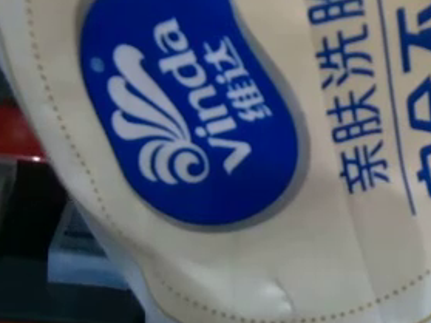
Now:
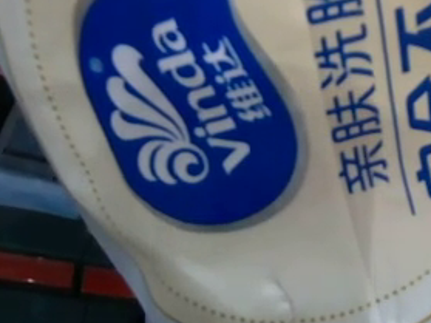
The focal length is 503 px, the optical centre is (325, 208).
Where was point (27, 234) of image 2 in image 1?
[88, 308]
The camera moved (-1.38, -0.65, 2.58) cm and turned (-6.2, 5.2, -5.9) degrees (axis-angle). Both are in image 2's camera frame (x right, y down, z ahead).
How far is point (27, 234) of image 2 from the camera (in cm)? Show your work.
In image 1: (88, 308)
Lens distortion: small
Without the rotation = (88, 308) rotated by (6.2, -5.2, 5.9) degrees = (27, 228)
Shift in y = 228 - 234 = -6 px, too small to triangulate
Depth ≈ 65.0 cm
